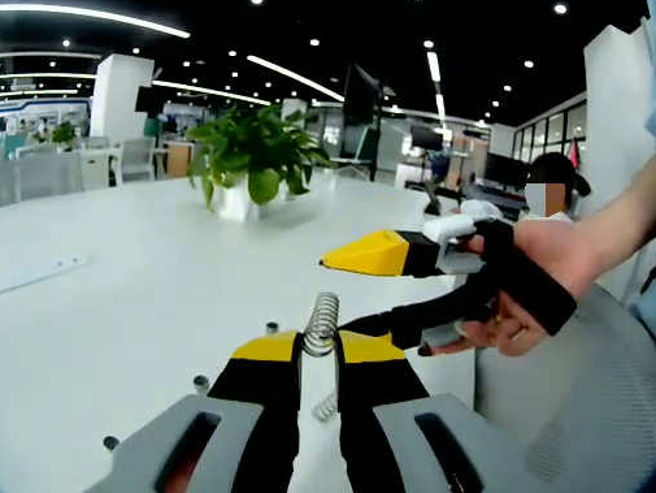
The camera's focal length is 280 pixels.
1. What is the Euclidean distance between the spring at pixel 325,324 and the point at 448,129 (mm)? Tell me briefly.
Around 6588 mm, point to point.
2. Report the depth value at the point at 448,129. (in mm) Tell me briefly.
That's 5472 mm.
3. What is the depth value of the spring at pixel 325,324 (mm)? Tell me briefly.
128 mm or so.
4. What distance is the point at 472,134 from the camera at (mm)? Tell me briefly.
It's 5394 mm away.
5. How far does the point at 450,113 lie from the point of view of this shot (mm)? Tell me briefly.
Looks like 5359 mm.
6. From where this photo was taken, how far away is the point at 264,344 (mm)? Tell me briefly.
The point at 264,344 sits about 98 mm away.
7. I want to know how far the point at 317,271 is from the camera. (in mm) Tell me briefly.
It's roughly 482 mm from the lens.
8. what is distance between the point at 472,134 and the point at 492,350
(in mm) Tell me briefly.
Somewhere around 6576 mm.
